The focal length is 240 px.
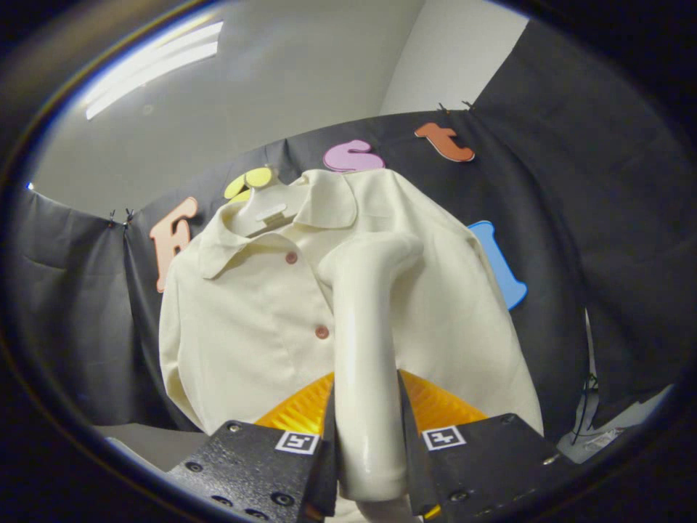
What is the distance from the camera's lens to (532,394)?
161mm

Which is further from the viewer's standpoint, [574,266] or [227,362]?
[574,266]

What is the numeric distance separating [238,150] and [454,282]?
2.308 m

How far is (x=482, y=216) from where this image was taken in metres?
0.671

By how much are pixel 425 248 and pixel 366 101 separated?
2.492 m

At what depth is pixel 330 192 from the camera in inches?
12.55

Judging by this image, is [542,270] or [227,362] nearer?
[227,362]

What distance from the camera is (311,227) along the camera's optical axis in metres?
0.292

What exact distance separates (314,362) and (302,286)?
9.5 centimetres

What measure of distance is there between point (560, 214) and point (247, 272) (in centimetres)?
93.3

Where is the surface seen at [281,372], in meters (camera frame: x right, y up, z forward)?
(-0.073, -0.132, 0.218)

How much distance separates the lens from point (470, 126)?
2.734 ft

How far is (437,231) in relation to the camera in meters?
0.281

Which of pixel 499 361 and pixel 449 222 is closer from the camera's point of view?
pixel 499 361

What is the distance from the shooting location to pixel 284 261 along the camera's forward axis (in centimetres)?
27.4

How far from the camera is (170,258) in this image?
666 mm

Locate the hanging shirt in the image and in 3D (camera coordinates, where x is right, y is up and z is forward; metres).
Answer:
(249, 312), at (-0.114, -0.065, 0.248)

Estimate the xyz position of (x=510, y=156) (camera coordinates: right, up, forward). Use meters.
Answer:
(0.633, 0.499, 0.701)
